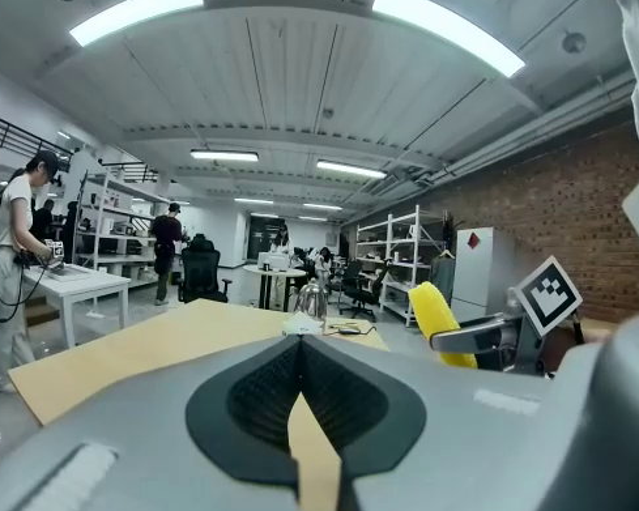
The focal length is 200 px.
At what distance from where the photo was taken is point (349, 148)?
2681 millimetres

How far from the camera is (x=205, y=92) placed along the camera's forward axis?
1634 mm

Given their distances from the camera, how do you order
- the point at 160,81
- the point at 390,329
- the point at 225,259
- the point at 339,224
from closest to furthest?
1. the point at 160,81
2. the point at 390,329
3. the point at 225,259
4. the point at 339,224

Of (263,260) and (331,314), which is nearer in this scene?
(263,260)

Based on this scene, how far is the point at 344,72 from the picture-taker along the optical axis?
4.845ft

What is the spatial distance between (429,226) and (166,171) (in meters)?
5.708

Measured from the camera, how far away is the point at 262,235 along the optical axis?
205.98 inches

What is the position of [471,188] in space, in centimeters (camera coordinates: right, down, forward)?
(232.9, -96.3, 255.7)

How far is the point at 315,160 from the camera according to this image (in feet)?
11.573

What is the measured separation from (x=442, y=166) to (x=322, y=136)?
2097 mm

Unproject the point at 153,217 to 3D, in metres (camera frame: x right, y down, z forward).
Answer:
(-3.090, -0.676, 2.892)

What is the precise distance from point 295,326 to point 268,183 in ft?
15.182

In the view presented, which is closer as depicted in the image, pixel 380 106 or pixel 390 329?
pixel 380 106

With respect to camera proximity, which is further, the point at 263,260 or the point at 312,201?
the point at 312,201

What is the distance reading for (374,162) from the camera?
135.57 inches

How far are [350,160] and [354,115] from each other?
1.259m

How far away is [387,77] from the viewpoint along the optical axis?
1.488 metres

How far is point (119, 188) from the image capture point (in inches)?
86.48

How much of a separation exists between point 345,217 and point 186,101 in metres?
4.339

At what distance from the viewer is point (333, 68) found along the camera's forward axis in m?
1.432

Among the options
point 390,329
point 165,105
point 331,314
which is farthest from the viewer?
point 331,314

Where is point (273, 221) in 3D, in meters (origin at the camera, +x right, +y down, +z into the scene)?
(-1.254, -0.938, 5.259)

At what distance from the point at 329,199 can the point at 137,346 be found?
4997 millimetres
